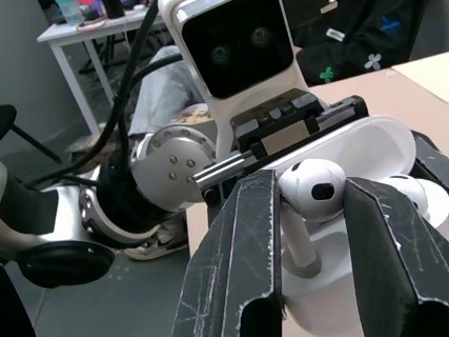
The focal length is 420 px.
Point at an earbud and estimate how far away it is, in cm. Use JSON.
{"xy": [312, 185], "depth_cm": 9.9}
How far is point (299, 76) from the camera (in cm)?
18.2
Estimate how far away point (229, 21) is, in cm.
15.5
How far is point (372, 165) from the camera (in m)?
0.12
